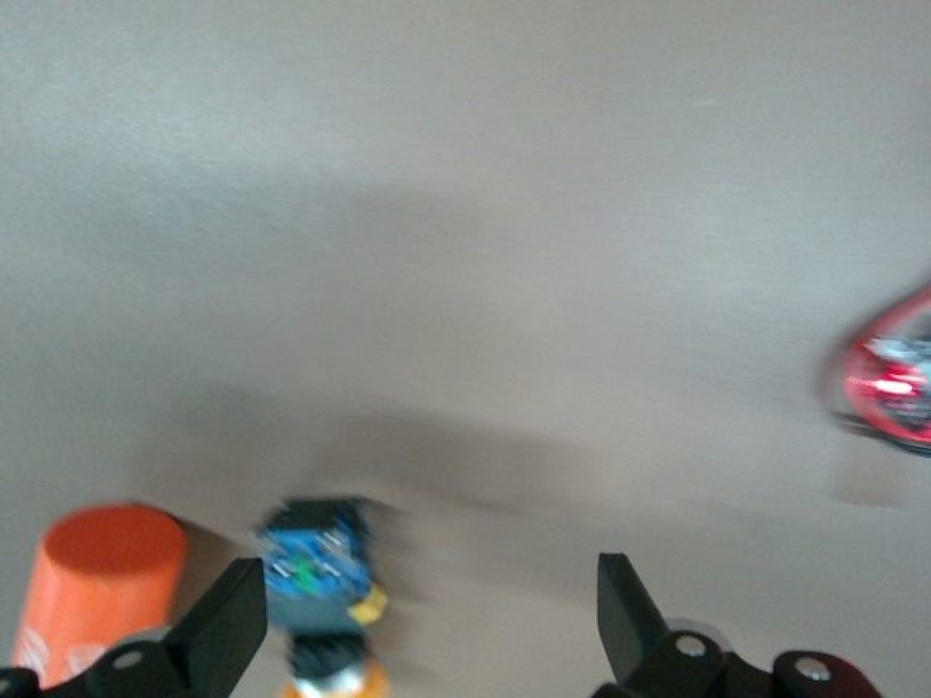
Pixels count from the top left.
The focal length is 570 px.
1. Relative move from jaws to the button seen at (x=317, y=570) in centimetres? Reply in plain English.
Seen from the gripper's frame, the fingertips reach the button seen at (x=317, y=570) by moving 4.3 centimeters to the left, 1.6 centimeters down and 3.1 centimeters forward.
